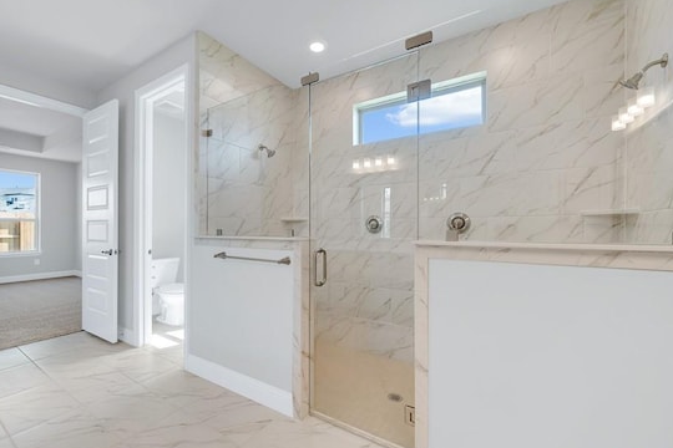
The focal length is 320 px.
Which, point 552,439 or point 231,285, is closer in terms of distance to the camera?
point 552,439

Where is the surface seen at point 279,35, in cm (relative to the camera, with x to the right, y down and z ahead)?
(-45, -148, 253)

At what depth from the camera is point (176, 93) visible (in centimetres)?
335

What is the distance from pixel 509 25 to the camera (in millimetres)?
2338

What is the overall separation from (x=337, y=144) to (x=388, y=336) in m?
1.43

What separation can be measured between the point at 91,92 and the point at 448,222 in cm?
388

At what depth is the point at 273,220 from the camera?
252 centimetres

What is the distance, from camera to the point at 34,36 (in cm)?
244

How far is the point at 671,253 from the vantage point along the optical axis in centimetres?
95

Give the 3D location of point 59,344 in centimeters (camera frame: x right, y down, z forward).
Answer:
(-260, 113, 286)

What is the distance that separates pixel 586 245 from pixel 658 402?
50 centimetres

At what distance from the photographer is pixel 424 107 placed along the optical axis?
202 centimetres

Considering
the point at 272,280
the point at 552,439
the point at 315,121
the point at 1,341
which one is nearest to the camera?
the point at 552,439

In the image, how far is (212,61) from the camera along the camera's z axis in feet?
8.49

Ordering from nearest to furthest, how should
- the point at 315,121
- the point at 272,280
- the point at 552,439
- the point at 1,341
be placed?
the point at 552,439
the point at 272,280
the point at 315,121
the point at 1,341

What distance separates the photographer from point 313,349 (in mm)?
1883

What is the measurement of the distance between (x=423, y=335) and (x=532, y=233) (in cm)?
138

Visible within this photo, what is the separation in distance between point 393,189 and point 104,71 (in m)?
2.98

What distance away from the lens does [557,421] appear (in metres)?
1.10

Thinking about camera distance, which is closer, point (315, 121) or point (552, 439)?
point (552, 439)

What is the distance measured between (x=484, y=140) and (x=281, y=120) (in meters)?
1.62

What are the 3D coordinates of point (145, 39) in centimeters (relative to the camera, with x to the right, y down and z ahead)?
(-153, -148, 255)

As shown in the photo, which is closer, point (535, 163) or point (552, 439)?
point (552, 439)
